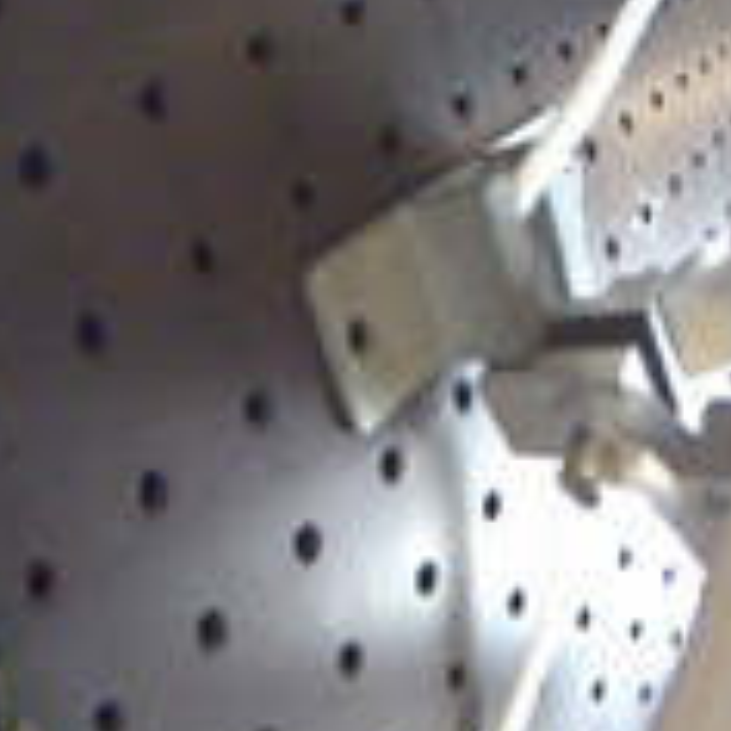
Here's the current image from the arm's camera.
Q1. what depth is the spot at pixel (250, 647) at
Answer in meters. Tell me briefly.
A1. 0.129 metres from the camera.

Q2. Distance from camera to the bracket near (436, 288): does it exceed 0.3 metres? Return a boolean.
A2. false

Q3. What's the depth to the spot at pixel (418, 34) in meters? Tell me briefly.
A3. Looks like 0.152 metres.

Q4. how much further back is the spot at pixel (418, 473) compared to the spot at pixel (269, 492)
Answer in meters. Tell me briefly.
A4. Around 0.023 metres, I think.

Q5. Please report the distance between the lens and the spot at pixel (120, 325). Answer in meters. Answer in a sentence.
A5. Its depth is about 0.113 metres.

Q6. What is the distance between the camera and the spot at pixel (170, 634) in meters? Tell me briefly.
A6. Roughly 0.119 metres.

